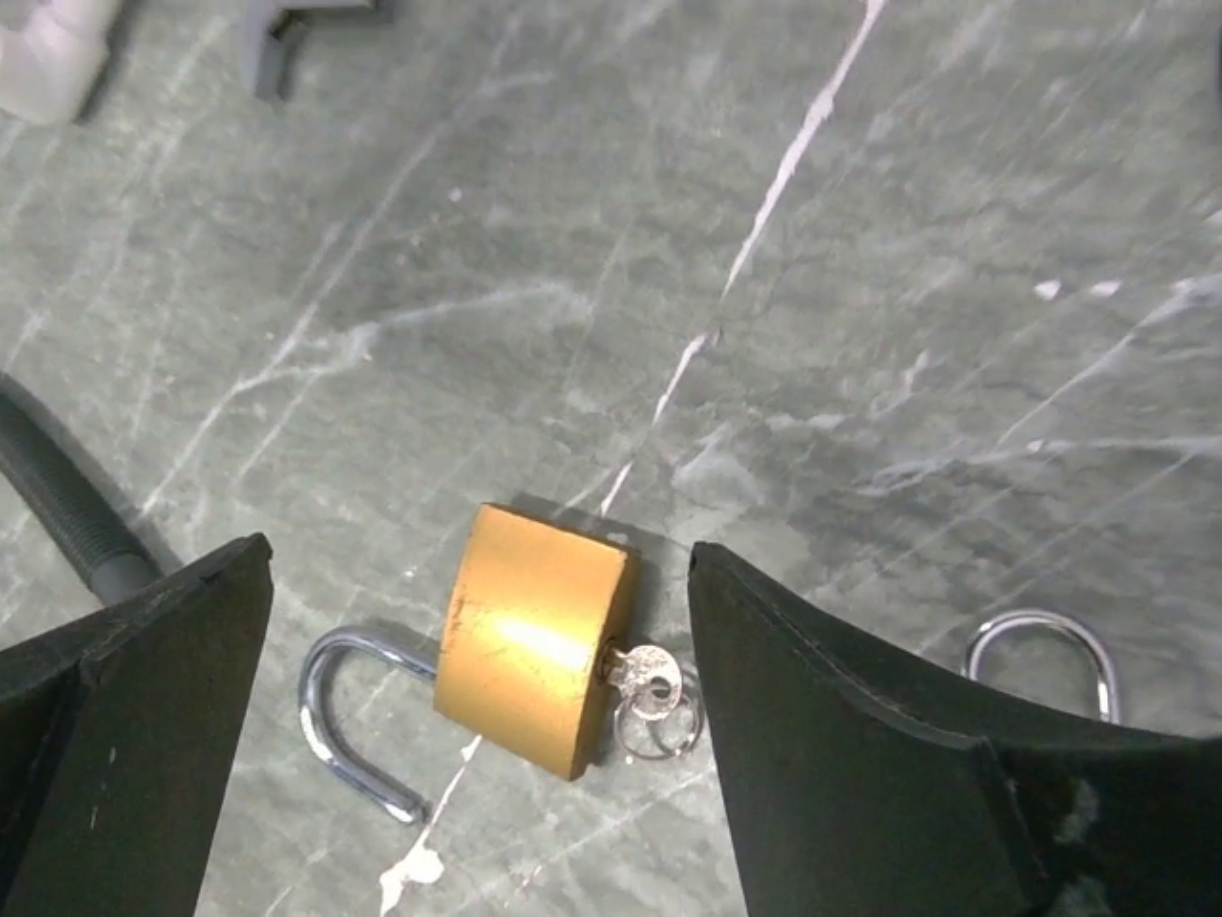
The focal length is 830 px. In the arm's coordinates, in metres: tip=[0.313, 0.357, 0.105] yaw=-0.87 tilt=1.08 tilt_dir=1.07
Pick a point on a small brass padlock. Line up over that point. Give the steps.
Small brass padlock: pixel (529, 667)
Spot straight below the gripper: (681, 552)
Gap right in the picture ≈ -0.036 m
Gap up in the picture ≈ -0.032 m
Picture right, in the arm's axes = (cos(yaw), sin(yaw)) = (cos(-0.87), sin(-0.87)) = (0.645, -0.764)
Picture up, in the arm's axes = (-sin(yaw), cos(yaw)) = (0.764, 0.645)
Move = gap right × picture right + gap up × picture up = -0.036 × (0.645, -0.764) + (-0.032) × (0.764, 0.645) = (-0.048, 0.007) m
Target = tip + move = (0.313, 0.357) + (-0.048, 0.007) = (0.265, 0.364) m
Distance to move = √((-0.048)² + 0.007²) = 0.049 m
Lined up already (within 0.02 m)? 0.049 ≥ 0.02, so no
